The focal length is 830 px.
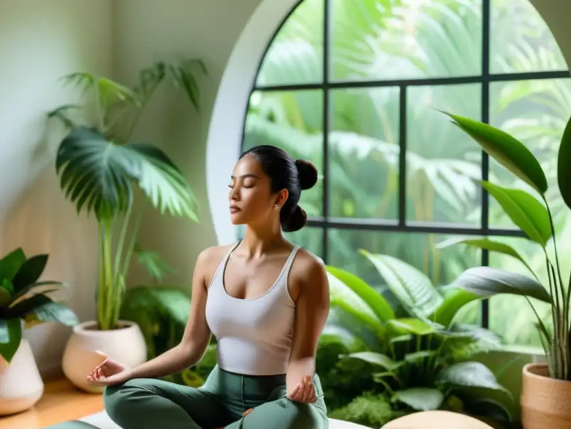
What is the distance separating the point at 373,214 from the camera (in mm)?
4011

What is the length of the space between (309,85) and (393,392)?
5.02 feet

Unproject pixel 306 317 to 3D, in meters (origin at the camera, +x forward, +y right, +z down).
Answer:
(2.29, 0.06, 0.29)

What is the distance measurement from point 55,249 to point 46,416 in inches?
34.4

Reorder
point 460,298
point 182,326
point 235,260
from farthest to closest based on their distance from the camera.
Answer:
point 182,326 → point 460,298 → point 235,260

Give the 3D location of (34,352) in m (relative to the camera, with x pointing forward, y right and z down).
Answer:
(3.77, -1.16, 0.63)

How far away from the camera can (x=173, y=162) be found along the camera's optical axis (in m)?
3.99

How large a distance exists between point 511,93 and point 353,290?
3.65ft

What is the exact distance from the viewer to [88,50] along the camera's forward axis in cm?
399

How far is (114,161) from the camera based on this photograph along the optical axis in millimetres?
3448

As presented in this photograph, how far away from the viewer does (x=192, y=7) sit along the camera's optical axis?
3.93 metres

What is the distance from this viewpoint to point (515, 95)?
3648mm

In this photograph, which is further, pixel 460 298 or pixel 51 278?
pixel 51 278

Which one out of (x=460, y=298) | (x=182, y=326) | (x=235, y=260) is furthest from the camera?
(x=182, y=326)

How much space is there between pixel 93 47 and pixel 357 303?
183cm

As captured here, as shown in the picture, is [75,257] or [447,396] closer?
[447,396]

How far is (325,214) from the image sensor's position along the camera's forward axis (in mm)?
3900

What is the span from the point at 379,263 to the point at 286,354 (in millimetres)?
1173

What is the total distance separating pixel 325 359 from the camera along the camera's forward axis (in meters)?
3.43

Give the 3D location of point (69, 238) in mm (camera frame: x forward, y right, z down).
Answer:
(3913, -1030, 116)

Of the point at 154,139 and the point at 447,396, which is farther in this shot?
the point at 154,139

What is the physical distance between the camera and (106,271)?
370 centimetres

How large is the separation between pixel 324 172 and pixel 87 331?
131 centimetres
